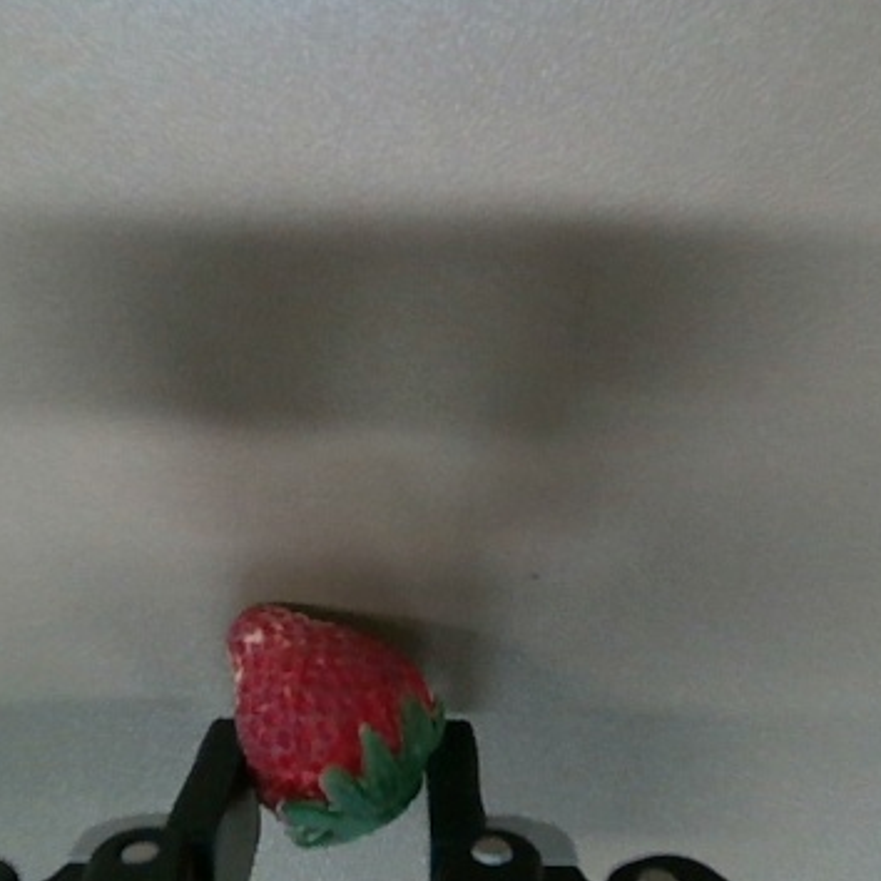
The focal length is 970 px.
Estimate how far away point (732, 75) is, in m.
0.125
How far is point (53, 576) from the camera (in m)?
0.149
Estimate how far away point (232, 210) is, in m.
0.130
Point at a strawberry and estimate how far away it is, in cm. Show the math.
Location: (337, 715)
Opposite edges: (305, 615), (375, 828)
Apparent span = sqrt((375 - 305)^2 + (828 - 615)^2) = 224 px
True span ≈ 3.2 cm
Distance = focal length * true span / apparent span = 970 * 3.2 / 224 = 13.9 cm
